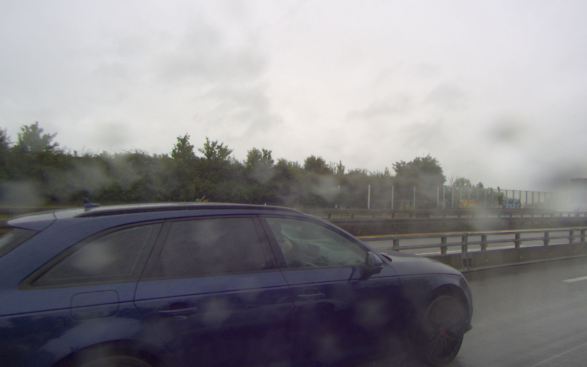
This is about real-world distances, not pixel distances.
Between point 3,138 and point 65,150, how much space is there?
5581 mm

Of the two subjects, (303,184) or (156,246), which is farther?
(303,184)

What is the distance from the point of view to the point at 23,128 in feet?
103

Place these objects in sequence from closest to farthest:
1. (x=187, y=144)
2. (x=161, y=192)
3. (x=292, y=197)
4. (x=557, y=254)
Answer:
1. (x=557, y=254)
2. (x=161, y=192)
3. (x=187, y=144)
4. (x=292, y=197)

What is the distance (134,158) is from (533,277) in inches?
1388

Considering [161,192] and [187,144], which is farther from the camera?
[187,144]

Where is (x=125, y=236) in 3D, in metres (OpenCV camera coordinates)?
(-1.03, 0.31, 2.15)

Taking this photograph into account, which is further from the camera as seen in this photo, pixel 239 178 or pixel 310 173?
pixel 310 173

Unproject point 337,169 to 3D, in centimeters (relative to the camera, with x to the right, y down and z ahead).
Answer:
(672, -207, 5468)

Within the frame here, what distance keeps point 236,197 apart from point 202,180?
13.7ft

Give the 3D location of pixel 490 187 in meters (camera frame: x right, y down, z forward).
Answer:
(32.15, 0.69, 59.39)

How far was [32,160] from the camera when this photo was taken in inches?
1207

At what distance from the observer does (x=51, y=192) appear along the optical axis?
100.0 feet

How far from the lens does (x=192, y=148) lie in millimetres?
39447

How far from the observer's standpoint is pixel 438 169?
187 feet

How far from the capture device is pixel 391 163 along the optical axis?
62.2m

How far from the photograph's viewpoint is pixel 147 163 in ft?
120

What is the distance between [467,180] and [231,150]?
5900 cm

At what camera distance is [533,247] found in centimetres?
999

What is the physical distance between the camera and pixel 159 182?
36.5m

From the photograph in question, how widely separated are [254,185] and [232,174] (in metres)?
2.80

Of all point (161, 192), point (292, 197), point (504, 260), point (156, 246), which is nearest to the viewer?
point (156, 246)

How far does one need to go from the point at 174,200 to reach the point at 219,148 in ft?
28.6
